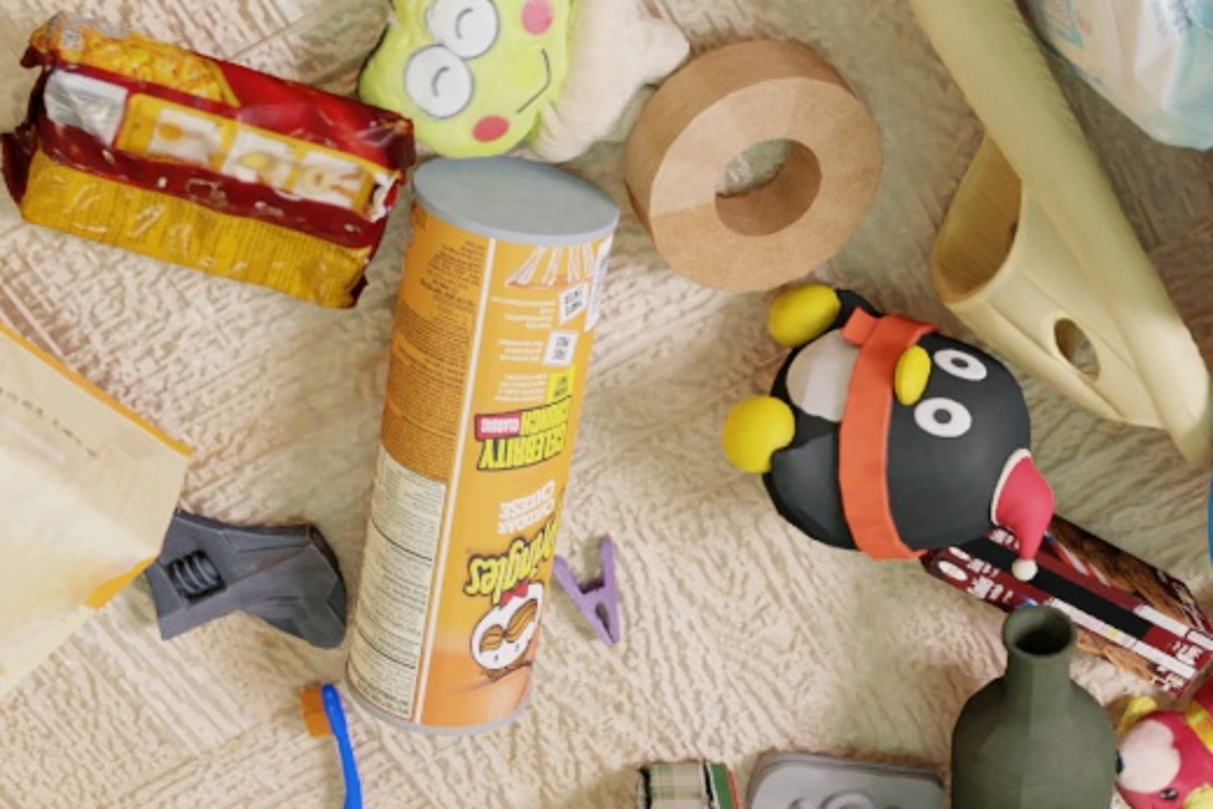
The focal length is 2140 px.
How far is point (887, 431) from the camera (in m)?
0.79
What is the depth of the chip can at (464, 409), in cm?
82.3
